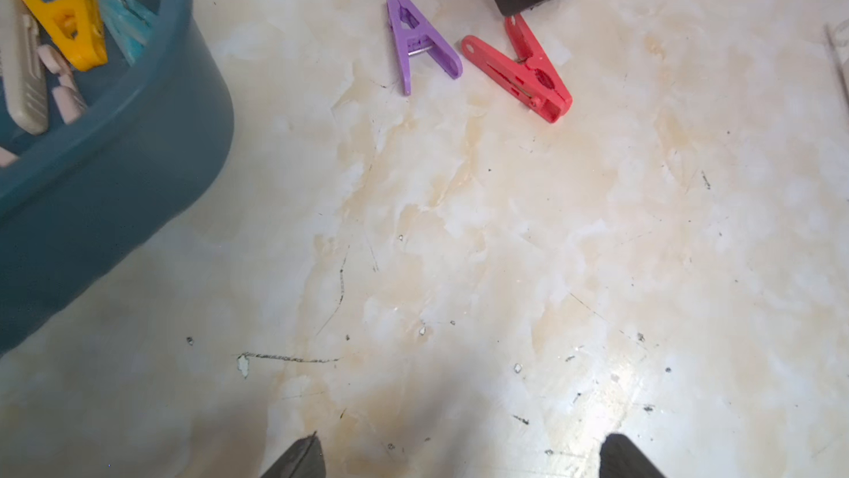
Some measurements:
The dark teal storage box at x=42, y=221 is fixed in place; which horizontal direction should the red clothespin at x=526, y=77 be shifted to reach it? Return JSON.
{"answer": "left"}
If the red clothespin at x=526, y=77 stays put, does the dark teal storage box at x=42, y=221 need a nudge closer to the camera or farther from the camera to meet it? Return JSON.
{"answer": "farther"}
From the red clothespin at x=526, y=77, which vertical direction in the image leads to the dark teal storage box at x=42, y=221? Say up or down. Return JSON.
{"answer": "down"}
